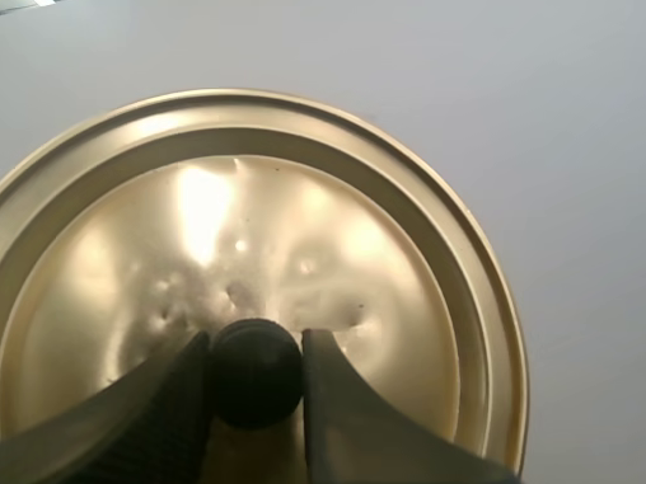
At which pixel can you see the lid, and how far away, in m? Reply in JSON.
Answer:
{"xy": [211, 281], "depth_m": 0.142}

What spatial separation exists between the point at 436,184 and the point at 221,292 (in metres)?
0.073

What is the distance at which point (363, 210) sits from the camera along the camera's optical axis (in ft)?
0.510

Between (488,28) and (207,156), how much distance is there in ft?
0.875

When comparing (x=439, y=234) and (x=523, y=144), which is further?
(x=523, y=144)

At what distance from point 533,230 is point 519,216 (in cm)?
1.2

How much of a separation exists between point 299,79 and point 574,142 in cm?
18.3

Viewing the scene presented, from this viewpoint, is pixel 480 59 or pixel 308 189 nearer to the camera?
pixel 308 189

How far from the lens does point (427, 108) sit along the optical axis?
32.4cm

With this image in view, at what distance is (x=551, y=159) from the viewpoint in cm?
31.5

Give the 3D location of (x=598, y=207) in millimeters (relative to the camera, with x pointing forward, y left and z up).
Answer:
(306, -169, 21)

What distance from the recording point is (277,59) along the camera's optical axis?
1.090 ft

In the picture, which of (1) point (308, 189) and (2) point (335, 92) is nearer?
(1) point (308, 189)

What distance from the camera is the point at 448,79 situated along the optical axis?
0.329 metres

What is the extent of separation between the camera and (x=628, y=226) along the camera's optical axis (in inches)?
11.93

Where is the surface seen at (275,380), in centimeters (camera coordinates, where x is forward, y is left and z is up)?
(12.1, 1.2, -3.4)

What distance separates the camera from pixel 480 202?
0.307 m

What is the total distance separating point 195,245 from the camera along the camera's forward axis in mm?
144
